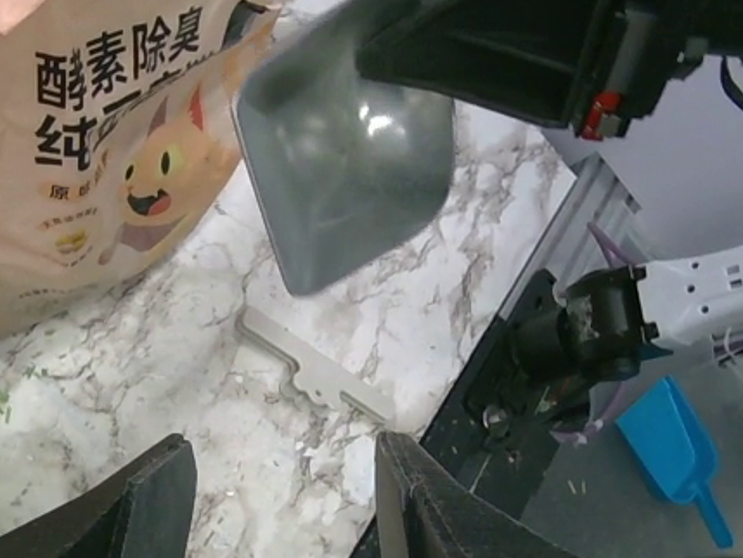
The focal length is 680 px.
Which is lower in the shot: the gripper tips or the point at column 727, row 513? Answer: the point at column 727, row 513
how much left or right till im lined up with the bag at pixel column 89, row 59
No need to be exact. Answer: left 8 centimeters
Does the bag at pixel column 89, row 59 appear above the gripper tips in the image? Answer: yes
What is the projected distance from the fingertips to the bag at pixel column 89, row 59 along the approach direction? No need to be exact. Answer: 18 centimeters
